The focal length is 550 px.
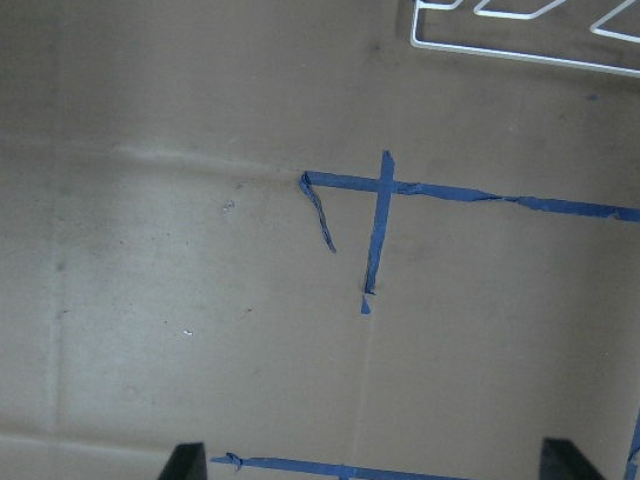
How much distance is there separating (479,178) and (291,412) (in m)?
0.242

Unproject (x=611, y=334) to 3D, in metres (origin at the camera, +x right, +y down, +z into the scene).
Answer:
(0.235, 0.076, 0.435)

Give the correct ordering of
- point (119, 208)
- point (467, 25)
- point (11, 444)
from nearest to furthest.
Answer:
point (467, 25) → point (119, 208) → point (11, 444)

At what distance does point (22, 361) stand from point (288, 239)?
0.242 metres

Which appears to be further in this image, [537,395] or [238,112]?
[537,395]

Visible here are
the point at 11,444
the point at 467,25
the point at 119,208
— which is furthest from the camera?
the point at 11,444

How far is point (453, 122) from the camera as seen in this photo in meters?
0.413

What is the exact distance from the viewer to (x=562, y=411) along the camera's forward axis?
446mm

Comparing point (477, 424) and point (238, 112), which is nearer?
point (238, 112)

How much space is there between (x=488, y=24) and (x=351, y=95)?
0.367ft

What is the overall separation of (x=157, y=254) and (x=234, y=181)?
0.085 meters

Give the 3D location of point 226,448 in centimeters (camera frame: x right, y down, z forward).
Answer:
(-7.9, 17.6, 45.7)

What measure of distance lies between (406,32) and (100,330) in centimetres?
33.1

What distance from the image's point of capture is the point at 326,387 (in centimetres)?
44.7

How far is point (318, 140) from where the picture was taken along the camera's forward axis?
0.417m

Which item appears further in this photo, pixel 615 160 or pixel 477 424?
pixel 477 424

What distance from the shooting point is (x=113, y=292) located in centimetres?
43.8

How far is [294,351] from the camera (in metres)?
0.443

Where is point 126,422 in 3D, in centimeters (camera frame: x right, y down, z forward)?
(-16.2, 15.3, 45.6)

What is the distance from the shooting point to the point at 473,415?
0.448 meters

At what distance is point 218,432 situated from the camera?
0.455 metres

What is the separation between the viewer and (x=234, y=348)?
443 mm

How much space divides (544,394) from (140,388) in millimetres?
333
